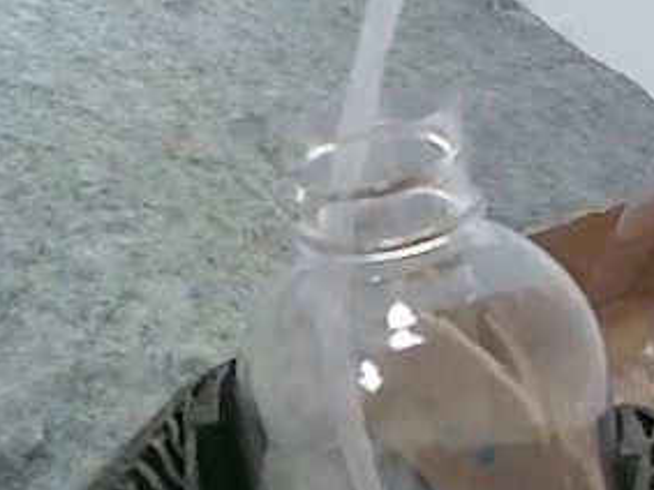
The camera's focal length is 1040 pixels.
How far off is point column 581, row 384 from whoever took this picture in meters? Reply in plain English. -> From the lens, point column 581, row 384 is about 0.115 m away.
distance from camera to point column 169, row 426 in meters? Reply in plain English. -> From the viewpoint of this photo, point column 169, row 426 is 0.116 m away.
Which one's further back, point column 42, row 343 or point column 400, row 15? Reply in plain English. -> Out of point column 42, row 343 and point column 400, row 15, the one further from the camera is point column 400, row 15.
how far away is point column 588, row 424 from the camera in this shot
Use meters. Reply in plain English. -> From the lens, point column 588, row 424 is about 0.115 m away.
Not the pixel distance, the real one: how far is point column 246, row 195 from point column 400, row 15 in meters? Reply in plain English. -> Point column 246, row 195 and point column 400, row 15 are 0.210 m apart.
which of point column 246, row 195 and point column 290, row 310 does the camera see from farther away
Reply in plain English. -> Between point column 246, row 195 and point column 290, row 310, the object deeper in the scene is point column 246, row 195.
